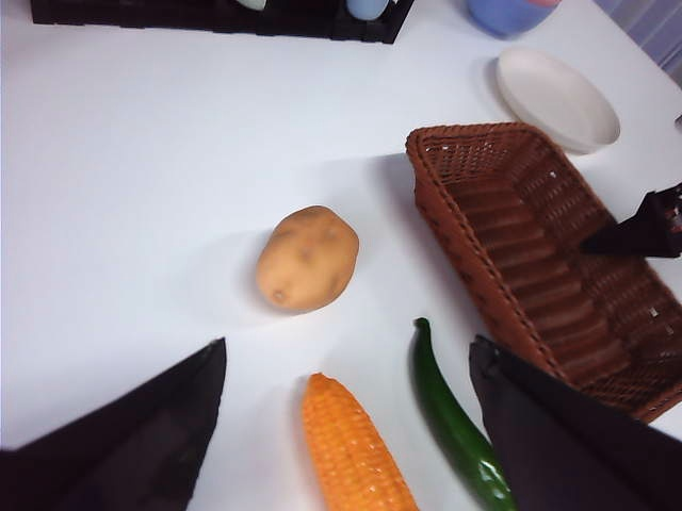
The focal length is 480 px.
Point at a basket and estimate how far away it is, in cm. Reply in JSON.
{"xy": [501, 213], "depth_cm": 49.3}
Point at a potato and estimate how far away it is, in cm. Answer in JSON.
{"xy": [306, 260], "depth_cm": 32.0}
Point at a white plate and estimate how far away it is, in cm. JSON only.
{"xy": [556, 96], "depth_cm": 71.5}
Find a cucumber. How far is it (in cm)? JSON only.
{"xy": [452, 425], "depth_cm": 33.0}
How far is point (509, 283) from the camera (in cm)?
44.4
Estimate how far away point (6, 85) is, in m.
0.388
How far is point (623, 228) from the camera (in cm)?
41.9
